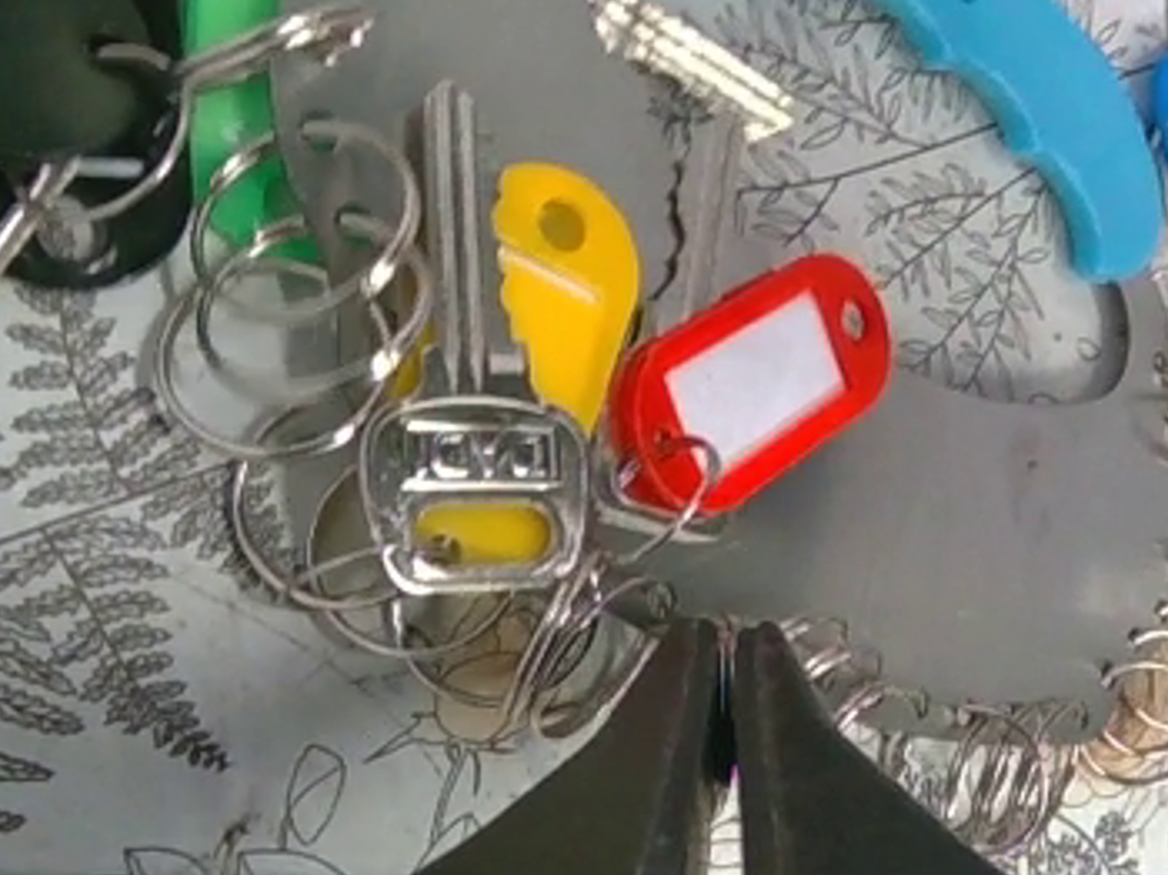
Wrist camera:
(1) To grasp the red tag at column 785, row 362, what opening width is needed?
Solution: 2.2 centimeters.
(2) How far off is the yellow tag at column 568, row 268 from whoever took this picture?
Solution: 14.3 centimeters.
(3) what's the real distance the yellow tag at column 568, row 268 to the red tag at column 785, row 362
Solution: 3.3 centimeters.
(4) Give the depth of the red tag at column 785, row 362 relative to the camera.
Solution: 16.4 centimeters.
